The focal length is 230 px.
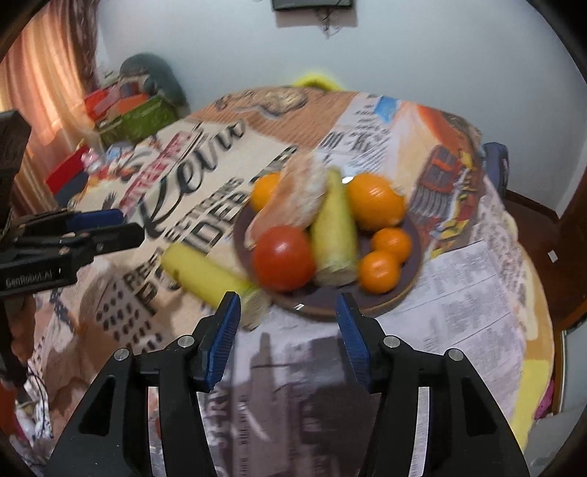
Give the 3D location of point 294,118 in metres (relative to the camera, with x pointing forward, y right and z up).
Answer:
(0.408, 0.015, 0.251)

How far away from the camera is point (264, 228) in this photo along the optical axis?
0.192m

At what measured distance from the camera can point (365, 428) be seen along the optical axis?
4.53 inches

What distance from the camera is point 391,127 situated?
0.348 m

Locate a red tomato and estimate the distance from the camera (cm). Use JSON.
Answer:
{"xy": [282, 258], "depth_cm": 15.3}

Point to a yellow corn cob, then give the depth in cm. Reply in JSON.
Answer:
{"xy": [331, 235], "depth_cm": 17.6}

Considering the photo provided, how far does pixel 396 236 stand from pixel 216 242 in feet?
0.591

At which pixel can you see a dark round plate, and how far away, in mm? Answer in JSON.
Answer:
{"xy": [397, 292], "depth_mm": 166}

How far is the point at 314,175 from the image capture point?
178 millimetres

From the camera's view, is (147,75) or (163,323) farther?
(147,75)

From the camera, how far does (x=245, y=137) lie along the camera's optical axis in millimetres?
373

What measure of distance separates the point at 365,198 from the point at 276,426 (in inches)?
8.14

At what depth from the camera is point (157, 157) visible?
1.161 feet

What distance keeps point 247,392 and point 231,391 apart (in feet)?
0.041

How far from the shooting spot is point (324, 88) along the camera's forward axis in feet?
3.285

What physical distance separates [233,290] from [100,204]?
1.019 feet

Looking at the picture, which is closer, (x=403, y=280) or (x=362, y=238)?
(x=403, y=280)

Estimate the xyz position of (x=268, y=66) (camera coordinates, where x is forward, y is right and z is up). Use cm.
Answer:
(98.5, -10.4, 98.9)

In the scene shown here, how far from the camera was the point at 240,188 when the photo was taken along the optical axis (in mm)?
301

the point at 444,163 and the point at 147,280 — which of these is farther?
the point at 444,163
